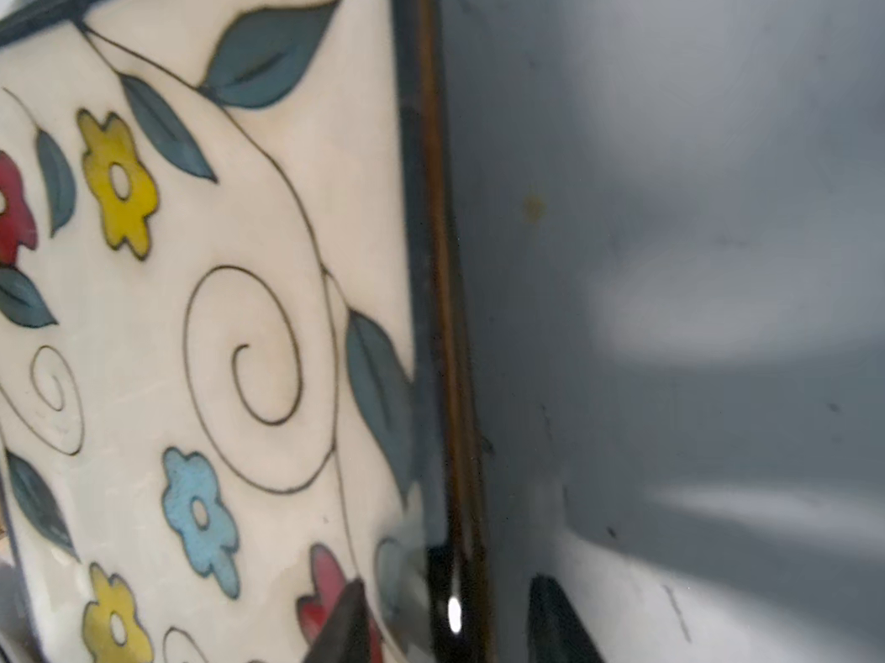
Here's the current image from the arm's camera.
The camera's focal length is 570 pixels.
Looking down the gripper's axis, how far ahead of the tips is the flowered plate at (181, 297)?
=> 0.049 meters
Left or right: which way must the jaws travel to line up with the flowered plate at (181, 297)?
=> left
